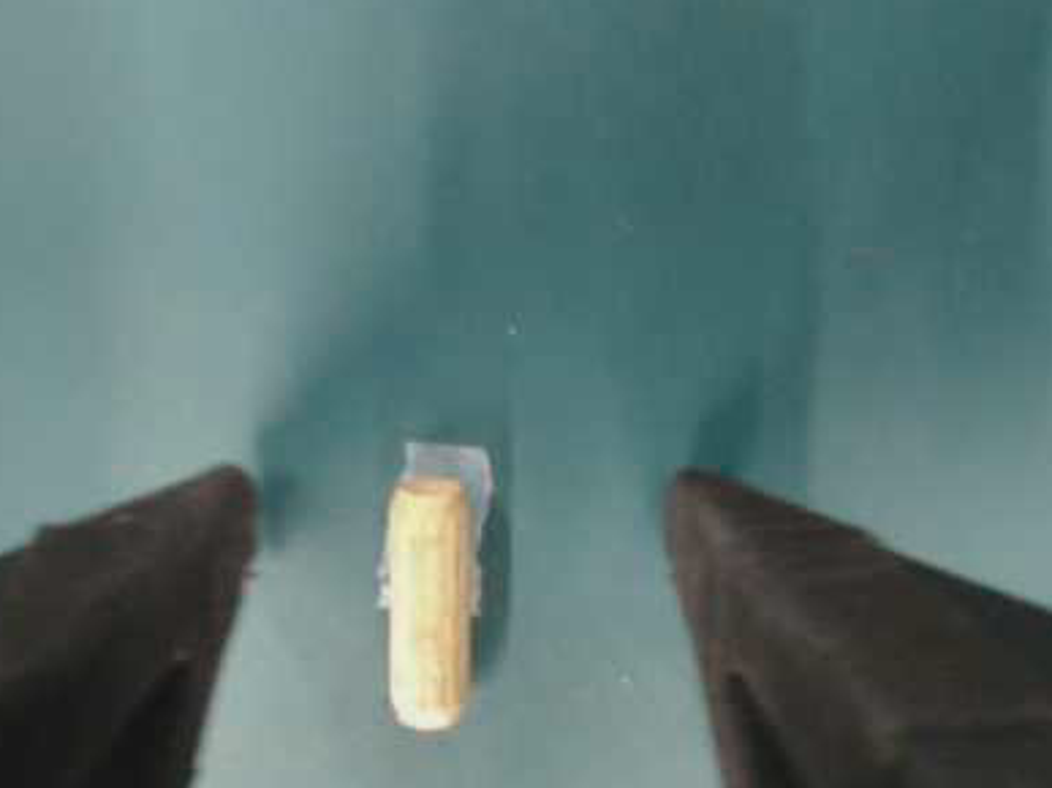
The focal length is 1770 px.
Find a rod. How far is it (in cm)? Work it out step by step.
Position in the image: (428, 599)
Edges: (430, 479), (430, 729)
Apparent size = 729 − 479 = 250 px
Real size ≈ 2.6 cm
Distance = focal length × real size ÷ apparent size = 1770 × 2.6 ÷ 250 = 18.4 cm
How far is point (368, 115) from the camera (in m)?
0.166
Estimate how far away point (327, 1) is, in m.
0.163
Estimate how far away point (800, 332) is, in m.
0.169
